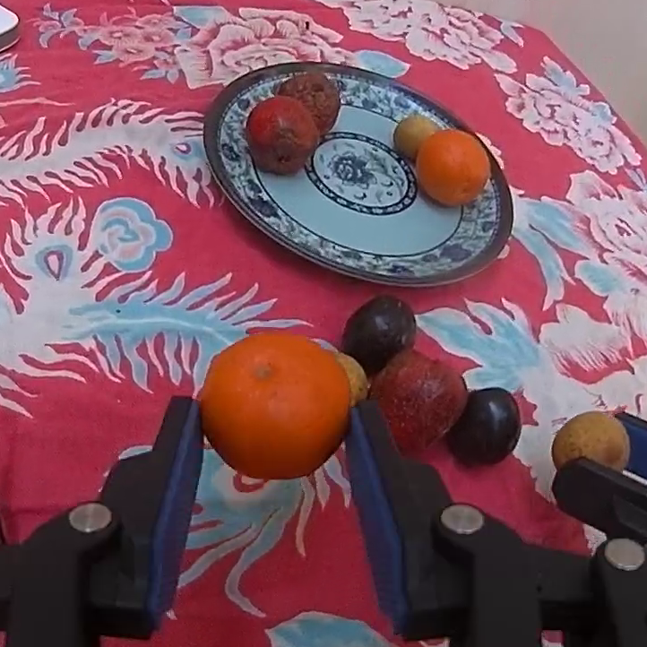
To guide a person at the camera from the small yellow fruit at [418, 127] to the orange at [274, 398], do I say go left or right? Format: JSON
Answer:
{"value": "left"}
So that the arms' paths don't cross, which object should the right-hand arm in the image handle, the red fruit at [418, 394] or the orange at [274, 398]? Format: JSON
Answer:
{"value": "the red fruit"}
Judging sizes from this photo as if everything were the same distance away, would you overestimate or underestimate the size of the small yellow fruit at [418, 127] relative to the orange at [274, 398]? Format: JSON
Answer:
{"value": "underestimate"}
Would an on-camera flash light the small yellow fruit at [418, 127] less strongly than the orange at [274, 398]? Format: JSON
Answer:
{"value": "yes"}
